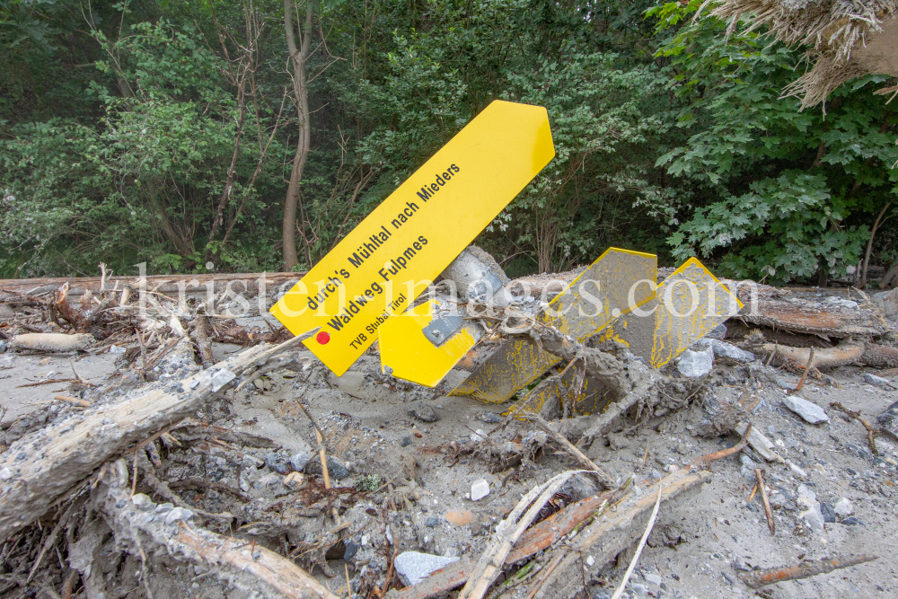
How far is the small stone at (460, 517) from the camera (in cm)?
189.2
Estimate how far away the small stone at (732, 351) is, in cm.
339.1
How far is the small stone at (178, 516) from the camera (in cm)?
149.0
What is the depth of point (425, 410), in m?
2.908
